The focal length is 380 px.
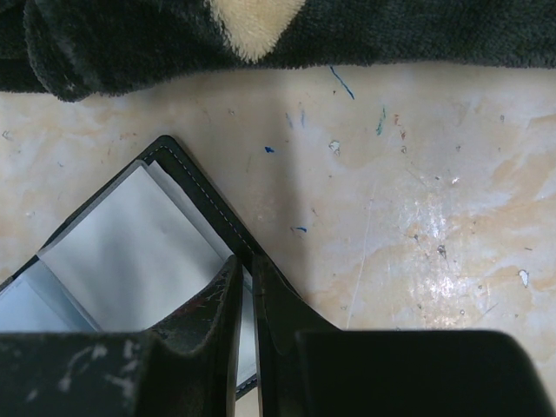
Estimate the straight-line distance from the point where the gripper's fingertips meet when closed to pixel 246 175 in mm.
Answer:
35

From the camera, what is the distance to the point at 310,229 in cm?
15.1

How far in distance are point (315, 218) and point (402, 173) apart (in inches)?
1.46

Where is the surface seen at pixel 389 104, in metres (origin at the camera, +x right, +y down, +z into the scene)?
(0.042, -0.039, 0.145)

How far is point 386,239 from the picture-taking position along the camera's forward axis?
0.15m

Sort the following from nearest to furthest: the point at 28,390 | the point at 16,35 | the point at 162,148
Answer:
the point at 28,390 → the point at 16,35 → the point at 162,148

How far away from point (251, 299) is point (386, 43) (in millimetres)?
103

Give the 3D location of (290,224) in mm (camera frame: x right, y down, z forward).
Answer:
(5, 6, 152)

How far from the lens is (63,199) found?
0.537 ft

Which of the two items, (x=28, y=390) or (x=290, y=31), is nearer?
(x=28, y=390)

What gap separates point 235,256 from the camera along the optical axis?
14.7 cm

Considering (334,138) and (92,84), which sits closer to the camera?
(92,84)

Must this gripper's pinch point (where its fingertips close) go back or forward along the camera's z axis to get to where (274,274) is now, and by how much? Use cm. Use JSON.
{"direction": "back", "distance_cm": 2.8}

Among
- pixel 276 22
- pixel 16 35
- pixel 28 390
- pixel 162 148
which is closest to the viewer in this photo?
pixel 28 390

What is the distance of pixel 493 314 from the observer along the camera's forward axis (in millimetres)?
144

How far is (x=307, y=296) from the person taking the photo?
0.15 metres

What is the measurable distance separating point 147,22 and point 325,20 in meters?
0.05

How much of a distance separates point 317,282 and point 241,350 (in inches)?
1.64

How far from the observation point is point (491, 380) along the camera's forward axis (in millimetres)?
32

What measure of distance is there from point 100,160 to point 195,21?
0.09 m

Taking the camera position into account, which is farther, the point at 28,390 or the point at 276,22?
the point at 276,22

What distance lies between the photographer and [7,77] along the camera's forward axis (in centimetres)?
14.6

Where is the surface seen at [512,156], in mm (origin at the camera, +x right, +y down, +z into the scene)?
(85, -19, 140)

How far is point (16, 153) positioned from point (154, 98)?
72 millimetres

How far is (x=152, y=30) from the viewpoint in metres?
0.10

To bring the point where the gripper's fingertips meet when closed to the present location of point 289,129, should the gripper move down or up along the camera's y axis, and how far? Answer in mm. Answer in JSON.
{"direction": "up", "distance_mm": 53}

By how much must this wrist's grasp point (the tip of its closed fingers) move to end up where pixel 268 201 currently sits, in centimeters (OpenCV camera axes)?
(0.8, -2.4, 0.4)
